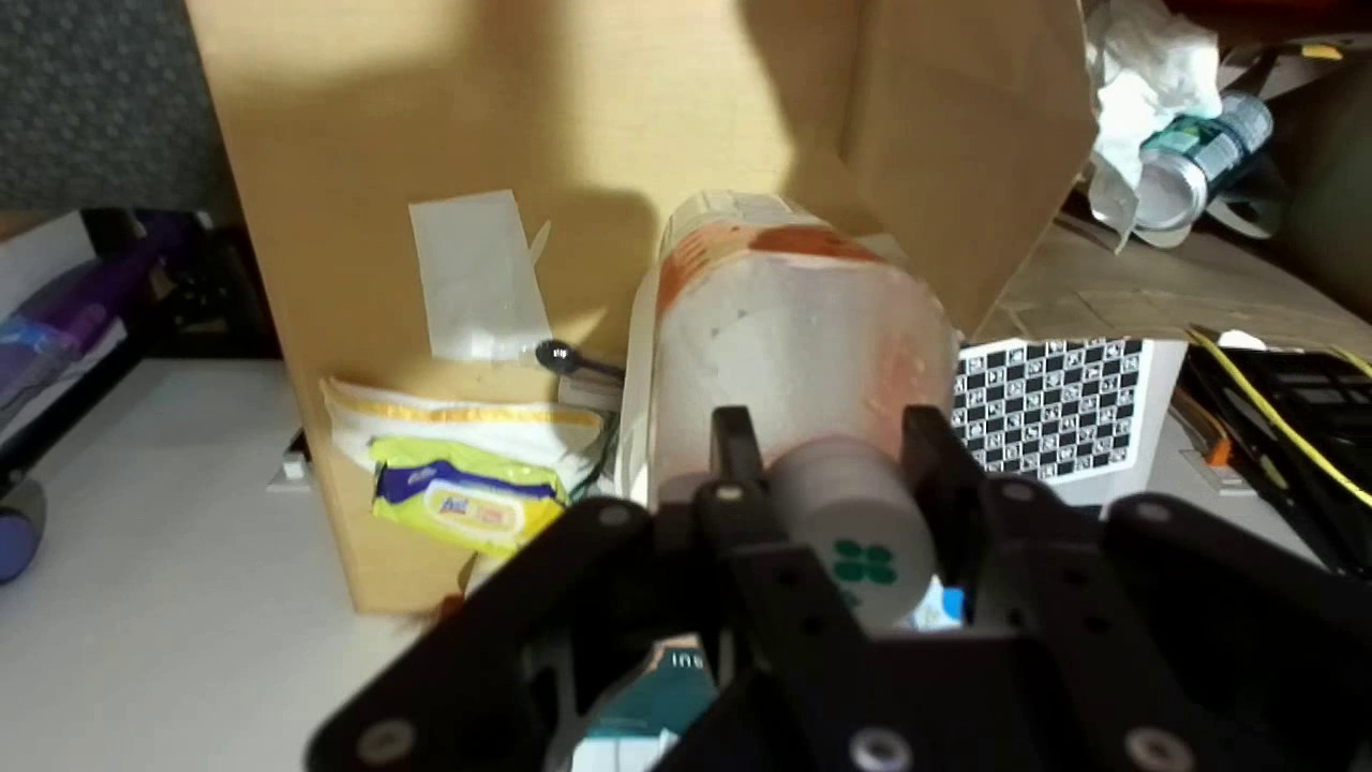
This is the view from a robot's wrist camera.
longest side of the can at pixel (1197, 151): 11.0 centimeters.
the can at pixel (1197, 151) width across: 5.0 centimeters.
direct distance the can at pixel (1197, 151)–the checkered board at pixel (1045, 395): 35.2 centimeters.
